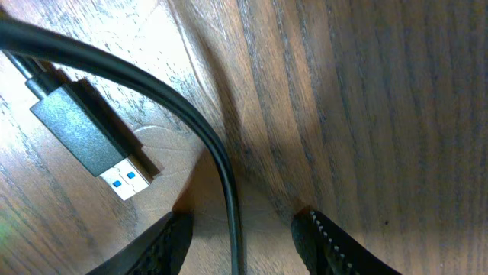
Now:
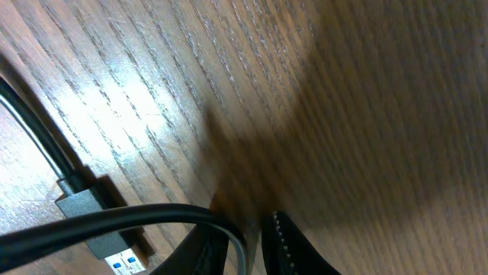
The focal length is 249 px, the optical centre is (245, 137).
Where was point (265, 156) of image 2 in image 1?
[424, 20]
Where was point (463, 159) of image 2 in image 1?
out of view
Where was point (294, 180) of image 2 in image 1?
[445, 64]
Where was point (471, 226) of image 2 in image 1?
out of view
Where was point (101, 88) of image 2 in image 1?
out of view
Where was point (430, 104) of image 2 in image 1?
out of view
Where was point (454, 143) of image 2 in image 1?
out of view
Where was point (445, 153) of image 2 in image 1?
out of view
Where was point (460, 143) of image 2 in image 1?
out of view
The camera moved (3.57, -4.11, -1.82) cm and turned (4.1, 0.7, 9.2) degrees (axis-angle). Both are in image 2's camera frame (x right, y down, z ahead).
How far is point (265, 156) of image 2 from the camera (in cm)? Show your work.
Same point in image 1: (424, 20)
Lens distortion: small
Without the rotation = (424, 20) rotated by (-4.1, -0.7, -9.2) degrees = (395, 16)
Disparity in y = 16 - 156 = -140 px
Pixels from centre = 16 - 137 = -121 px
Depth = (focal length · move down - pixels from centre · move ahead) / disparity = (249 · (-4.11) - (-121) · (-1.82)) / (-140) = (-1023.39 - 220.22) / (-140) = -1243.61 / (-140) = 8.9 cm
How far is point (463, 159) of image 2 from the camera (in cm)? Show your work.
Same point in image 1: out of view, so can't triangulate
Depth ≈ 9.4 cm
